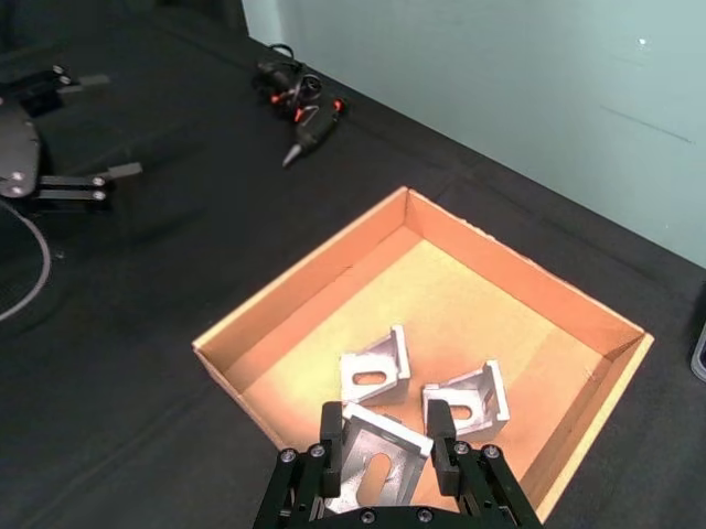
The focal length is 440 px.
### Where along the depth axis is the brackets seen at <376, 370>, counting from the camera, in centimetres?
28.3 centimetres

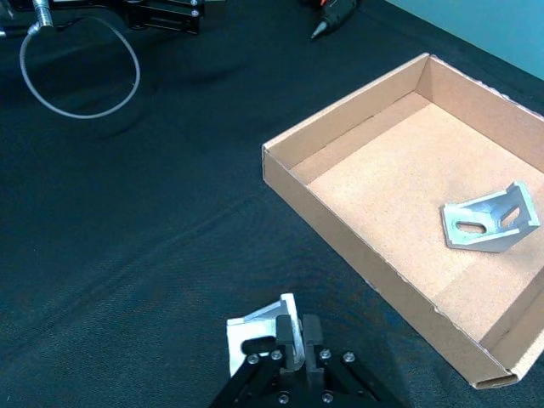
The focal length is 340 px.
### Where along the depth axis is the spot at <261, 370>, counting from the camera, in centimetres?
12.4 centimetres

